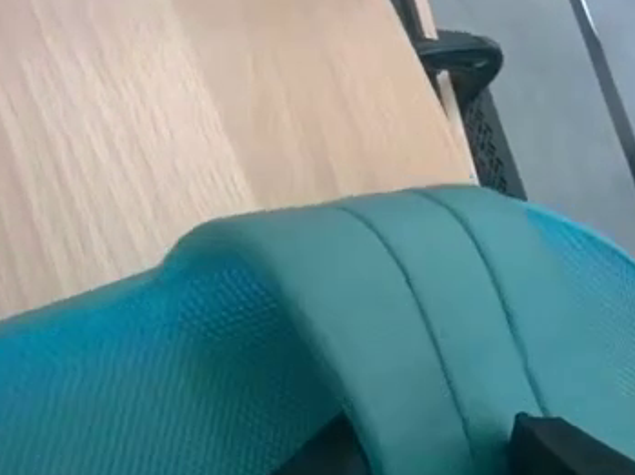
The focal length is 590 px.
lateral offset of the teal slide from the gripper fingers in metres? Number only. Use signs: + is right. Answer: -0.004
At what distance from the camera does the teal slide appear in metres? Number only. Answer: 0.098
